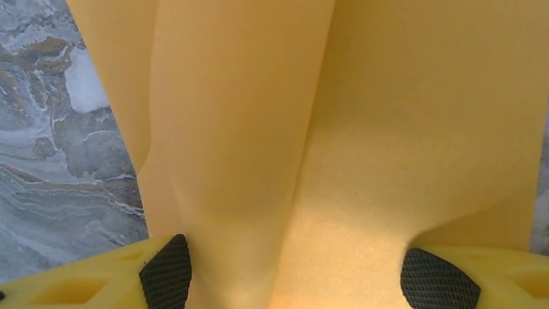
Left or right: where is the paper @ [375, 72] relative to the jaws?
For the paper @ [375, 72], it's right.
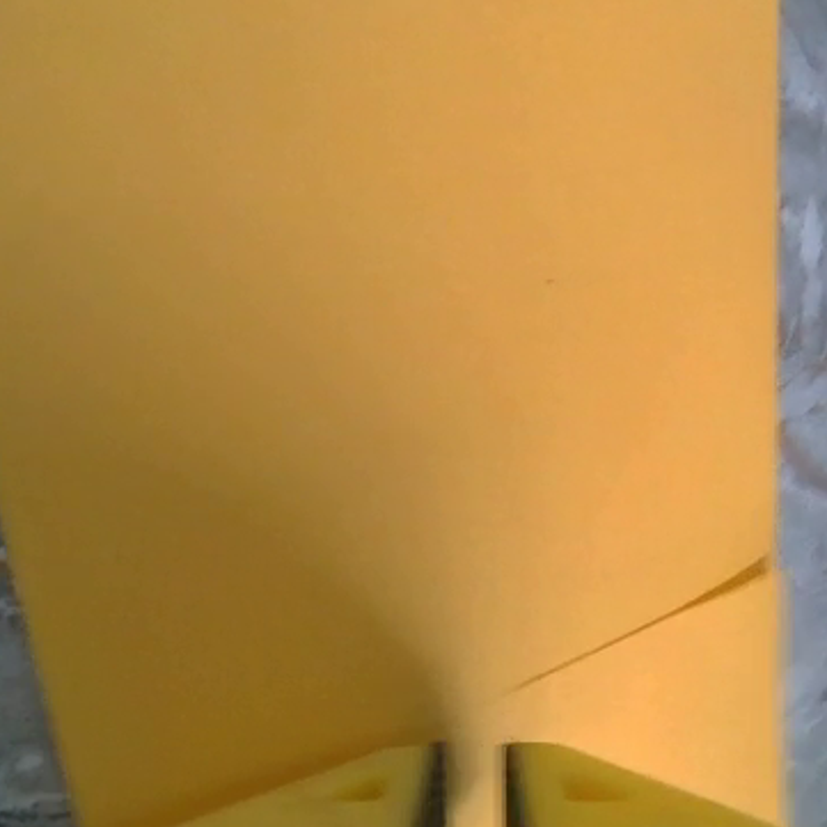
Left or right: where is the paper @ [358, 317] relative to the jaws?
For the paper @ [358, 317], it's left.
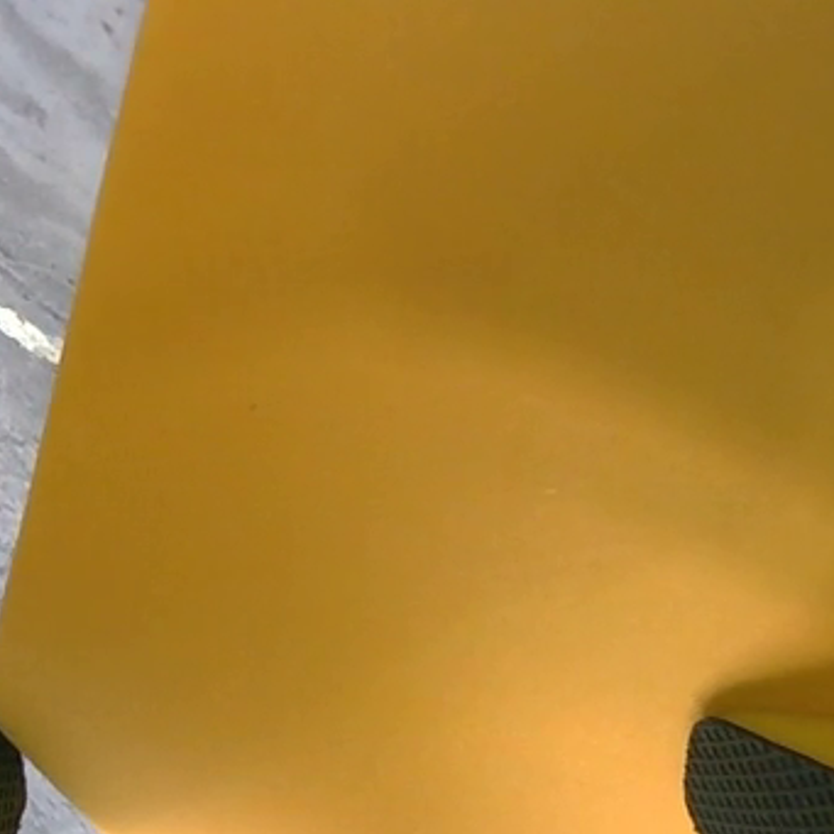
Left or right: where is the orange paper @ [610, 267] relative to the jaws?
For the orange paper @ [610, 267], it's right.
